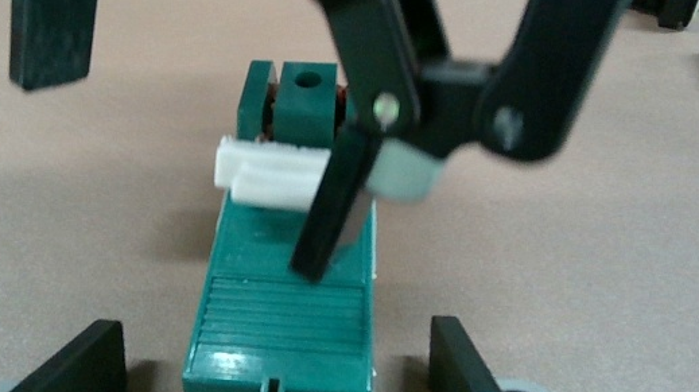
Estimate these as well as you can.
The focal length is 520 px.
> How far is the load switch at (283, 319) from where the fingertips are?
About 47mm.
